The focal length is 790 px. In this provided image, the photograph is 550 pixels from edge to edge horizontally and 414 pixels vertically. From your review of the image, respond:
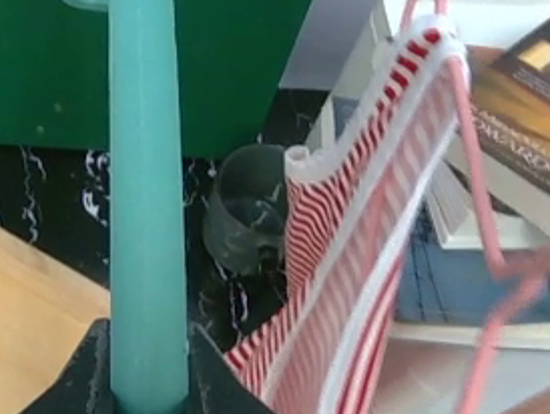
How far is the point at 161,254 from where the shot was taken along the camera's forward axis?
104 millimetres

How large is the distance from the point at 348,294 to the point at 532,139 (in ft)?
0.60

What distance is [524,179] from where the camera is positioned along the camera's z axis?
0.41 metres

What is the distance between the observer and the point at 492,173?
423 mm

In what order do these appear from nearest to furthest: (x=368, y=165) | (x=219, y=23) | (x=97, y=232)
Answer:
(x=368, y=165)
(x=219, y=23)
(x=97, y=232)

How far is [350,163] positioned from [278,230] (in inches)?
13.28

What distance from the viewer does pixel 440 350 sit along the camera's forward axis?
0.44 meters

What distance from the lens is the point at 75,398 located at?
97 millimetres

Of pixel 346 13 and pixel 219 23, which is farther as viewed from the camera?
pixel 346 13

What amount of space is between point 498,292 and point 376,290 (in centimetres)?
15.7

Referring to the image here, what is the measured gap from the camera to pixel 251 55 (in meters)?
0.64

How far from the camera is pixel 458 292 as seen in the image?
421 millimetres

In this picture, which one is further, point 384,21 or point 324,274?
point 384,21

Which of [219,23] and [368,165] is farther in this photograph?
[219,23]

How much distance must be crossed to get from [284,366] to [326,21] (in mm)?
464

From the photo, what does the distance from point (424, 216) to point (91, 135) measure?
37.2cm

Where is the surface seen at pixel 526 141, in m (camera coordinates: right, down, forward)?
(0.131, -0.034, 0.439)

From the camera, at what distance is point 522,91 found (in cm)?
47.4

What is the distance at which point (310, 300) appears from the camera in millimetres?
353

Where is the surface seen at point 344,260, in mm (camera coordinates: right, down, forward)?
(27, 22, 329)

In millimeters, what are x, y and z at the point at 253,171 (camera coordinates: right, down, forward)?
(-20, -30, 695)

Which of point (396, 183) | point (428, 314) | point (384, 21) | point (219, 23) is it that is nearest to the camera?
point (396, 183)

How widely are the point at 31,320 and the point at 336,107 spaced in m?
0.32
